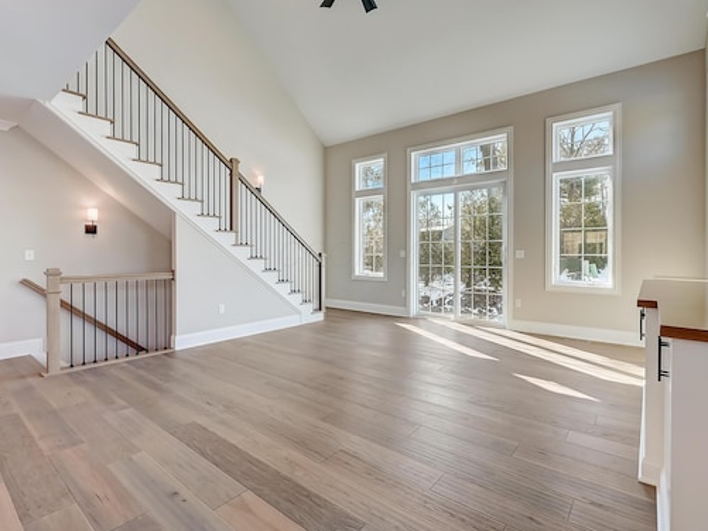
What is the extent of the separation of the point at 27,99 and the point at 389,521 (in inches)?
173

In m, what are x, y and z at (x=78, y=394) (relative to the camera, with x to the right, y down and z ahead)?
(-2.19, 1.02, 3.09)

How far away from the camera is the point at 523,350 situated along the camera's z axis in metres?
4.16

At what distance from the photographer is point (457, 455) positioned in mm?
2101

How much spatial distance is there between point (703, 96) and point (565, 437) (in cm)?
415

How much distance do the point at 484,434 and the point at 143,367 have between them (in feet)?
10.6

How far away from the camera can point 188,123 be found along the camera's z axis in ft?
14.9

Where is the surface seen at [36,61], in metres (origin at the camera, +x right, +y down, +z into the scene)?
(-2.28, -1.47, 2.71)

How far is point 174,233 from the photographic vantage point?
14.4 ft

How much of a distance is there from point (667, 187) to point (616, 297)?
1396 millimetres

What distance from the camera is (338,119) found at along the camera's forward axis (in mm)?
6911

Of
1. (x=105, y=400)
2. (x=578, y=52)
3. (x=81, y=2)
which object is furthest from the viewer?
(x=578, y=52)

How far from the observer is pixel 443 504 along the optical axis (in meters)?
1.71

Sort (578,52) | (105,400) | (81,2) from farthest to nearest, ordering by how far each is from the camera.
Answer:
1. (578,52)
2. (105,400)
3. (81,2)

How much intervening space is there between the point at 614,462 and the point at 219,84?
677 centimetres

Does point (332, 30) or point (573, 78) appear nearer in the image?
point (573, 78)

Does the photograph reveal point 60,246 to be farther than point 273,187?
No

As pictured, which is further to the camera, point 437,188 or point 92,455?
point 437,188

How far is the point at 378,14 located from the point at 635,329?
527cm

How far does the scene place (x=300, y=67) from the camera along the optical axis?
637cm

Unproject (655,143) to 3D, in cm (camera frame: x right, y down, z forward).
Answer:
(353, -144, 414)

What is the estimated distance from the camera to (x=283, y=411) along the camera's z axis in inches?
107

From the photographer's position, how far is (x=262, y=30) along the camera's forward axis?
6129 mm
